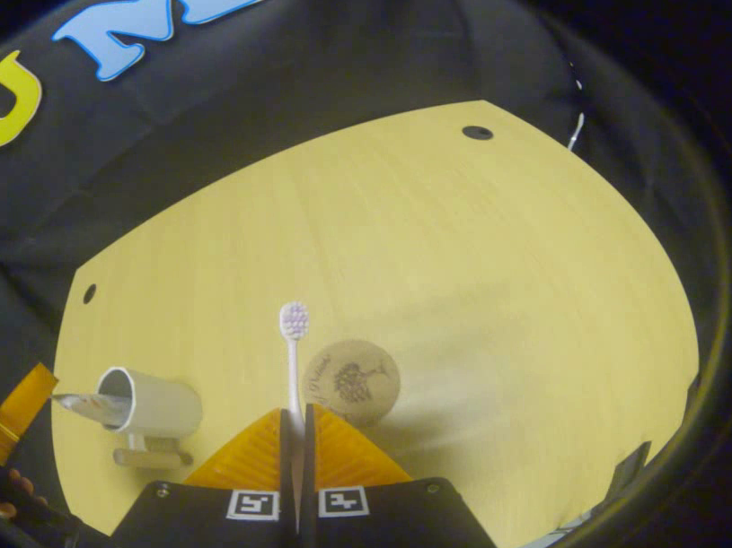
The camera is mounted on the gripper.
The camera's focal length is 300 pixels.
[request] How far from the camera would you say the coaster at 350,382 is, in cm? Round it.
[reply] 25
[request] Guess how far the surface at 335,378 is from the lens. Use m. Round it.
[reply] 0.26
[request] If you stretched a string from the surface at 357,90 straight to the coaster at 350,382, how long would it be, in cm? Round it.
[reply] 54
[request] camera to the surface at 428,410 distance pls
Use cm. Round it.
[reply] 23
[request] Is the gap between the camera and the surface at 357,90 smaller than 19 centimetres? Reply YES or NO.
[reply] NO.
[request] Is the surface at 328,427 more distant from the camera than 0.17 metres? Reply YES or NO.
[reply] NO.
